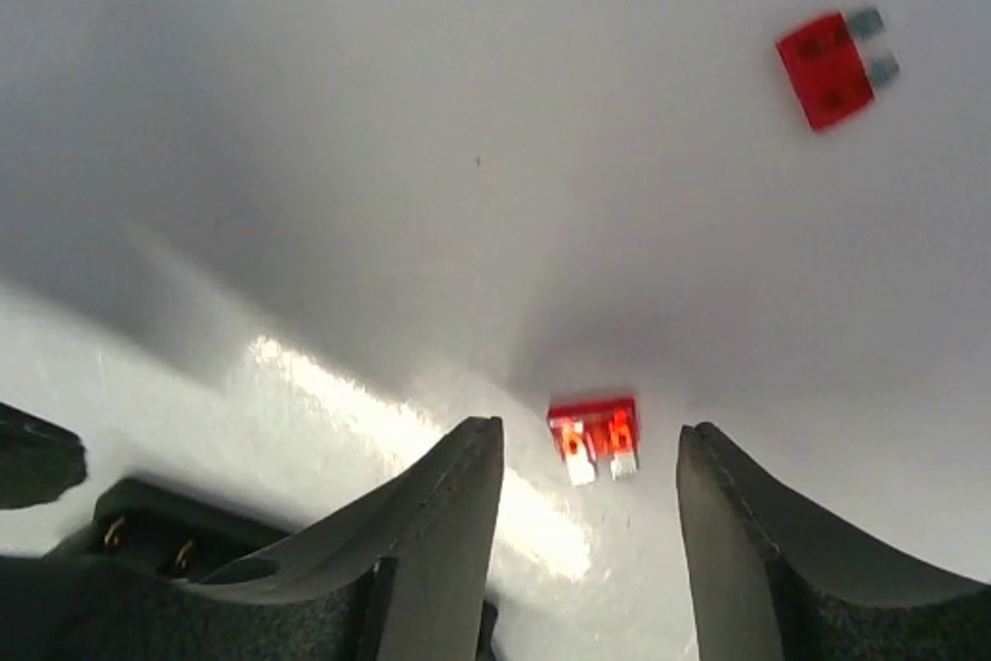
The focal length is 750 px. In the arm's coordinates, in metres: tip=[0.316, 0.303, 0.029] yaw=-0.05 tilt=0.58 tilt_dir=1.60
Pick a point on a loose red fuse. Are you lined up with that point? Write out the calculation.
Loose red fuse: at (594, 438)
Where the gripper would land: (580, 409)
Error right in the image ≈ 0.003 m
Error up in the image ≈ -0.008 m
Image right, in the arm's axes = (cos(yaw), sin(yaw)) = (cos(-0.05), sin(-0.05)) = (0.999, -0.050)
Image up, in the arm's axes = (-sin(yaw), cos(yaw)) = (0.050, 0.999)
Move = error right · image right + error up · image up = 0.003 · (0.999, -0.050) + (-0.008) · (0.050, 0.999) = (0.003, -0.008) m
New position = tip + move = (0.316, 0.303) + (0.003, -0.008) = (0.319, 0.295) m
Distance to move = √(0.003² + (-0.008)²) = 0.009 m
Lined up (within 0.02 m)? 0.009 < 0.02, so yes
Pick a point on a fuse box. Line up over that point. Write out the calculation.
Fuse box: at (176, 551)
Where the gripper would land: (580, 409)
Error right in the image ≈ -0.090 m
Error up in the image ≈ -0.033 m
Image right, in the arm's axes = (cos(yaw), sin(yaw)) = (cos(-0.05), sin(-0.05)) = (0.999, -0.050)
Image up, in the arm's axes = (-sin(yaw), cos(yaw)) = (0.050, 0.999)
Move = error right · image right + error up · image up = -0.090 · (0.999, -0.050) + (-0.033) · (0.050, 0.999) = (-0.092, -0.028) m
New position = tip + move = (0.316, 0.303) + (-0.092, -0.028) = (0.224, 0.275) m
Distance to move = √((-0.092)² + (-0.028)²) = 0.096 m
Lined up to begin with (within 0.02 m)? 0.096 ≥ 0.02, so no
